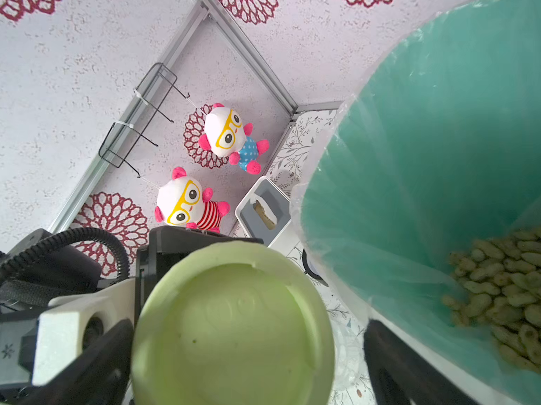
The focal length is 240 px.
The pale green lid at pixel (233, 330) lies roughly 0.012 m from the fingertips.
